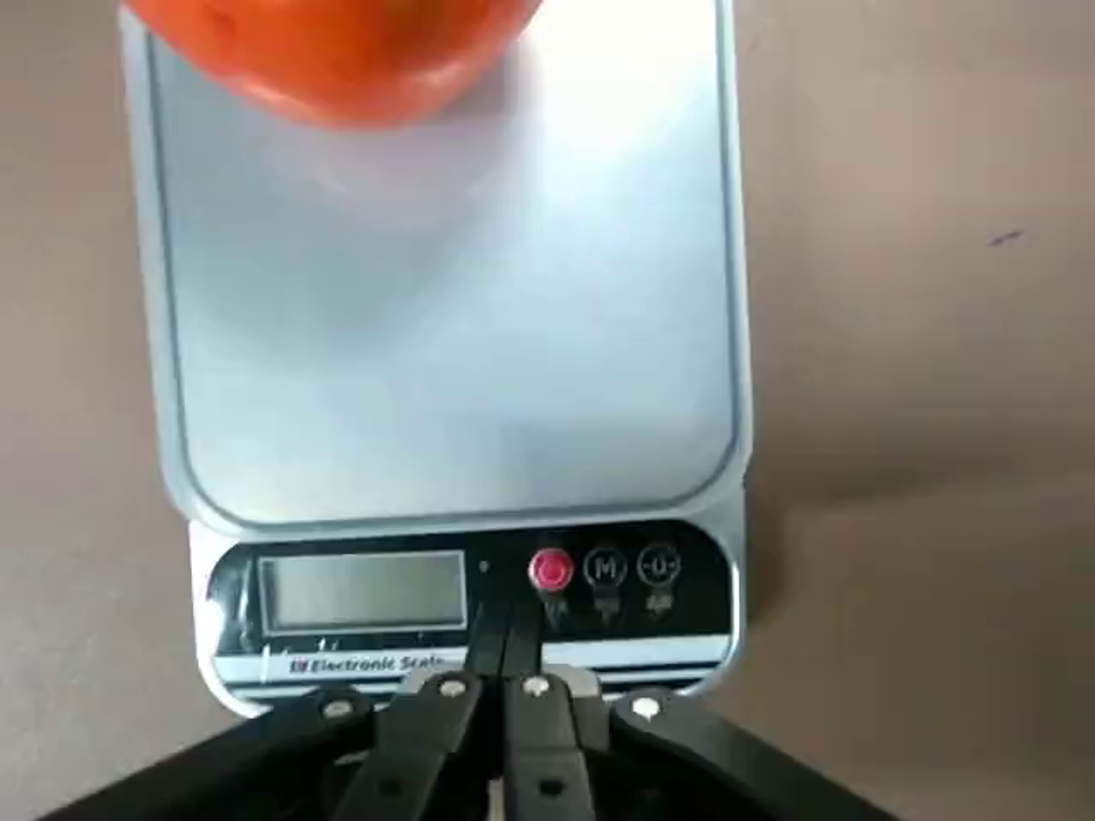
spatial distance the red button at [551, 572] to the orange-red tomato at [344, 52]: 0.13 m
the silver scale distance to camera: 0.16 m
